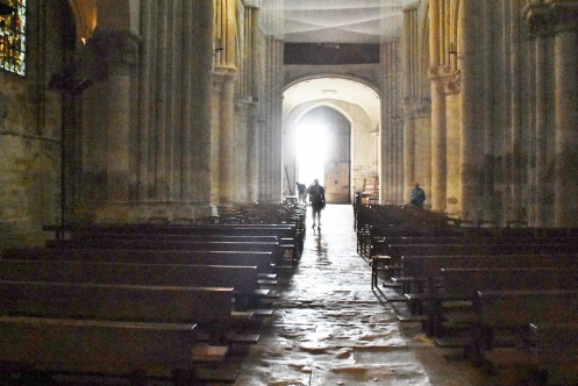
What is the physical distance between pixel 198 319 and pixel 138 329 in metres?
1.13

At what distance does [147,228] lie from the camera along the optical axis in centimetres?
1056

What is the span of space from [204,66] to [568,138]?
8779mm

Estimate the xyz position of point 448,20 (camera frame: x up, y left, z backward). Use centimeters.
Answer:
(593, -547, -2170)

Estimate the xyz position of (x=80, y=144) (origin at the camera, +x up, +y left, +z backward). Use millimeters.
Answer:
(1361, 5869, -17933)

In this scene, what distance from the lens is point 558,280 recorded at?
548 centimetres

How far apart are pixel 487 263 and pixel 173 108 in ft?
33.9

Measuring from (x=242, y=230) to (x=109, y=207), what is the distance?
4471 mm

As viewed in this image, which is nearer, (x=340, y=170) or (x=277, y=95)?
(x=277, y=95)

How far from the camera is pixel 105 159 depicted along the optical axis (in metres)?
14.0

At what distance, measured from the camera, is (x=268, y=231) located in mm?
10945

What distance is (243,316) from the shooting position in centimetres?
531

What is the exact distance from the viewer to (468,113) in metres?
15.1

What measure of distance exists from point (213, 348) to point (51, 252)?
337 centimetres

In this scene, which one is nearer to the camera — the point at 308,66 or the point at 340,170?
the point at 308,66

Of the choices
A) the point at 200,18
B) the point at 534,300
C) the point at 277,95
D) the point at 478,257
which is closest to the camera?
the point at 534,300

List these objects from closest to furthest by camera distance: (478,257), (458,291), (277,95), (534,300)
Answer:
(534,300) → (458,291) → (478,257) → (277,95)

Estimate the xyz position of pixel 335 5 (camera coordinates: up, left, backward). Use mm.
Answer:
(11119, -2754, -37480)

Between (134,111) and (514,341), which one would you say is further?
(134,111)

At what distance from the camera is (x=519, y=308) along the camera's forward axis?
14.4 ft

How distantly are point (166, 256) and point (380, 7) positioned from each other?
3164 centimetres

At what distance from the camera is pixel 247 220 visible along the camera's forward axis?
1619 cm

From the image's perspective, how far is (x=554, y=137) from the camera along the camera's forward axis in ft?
39.9
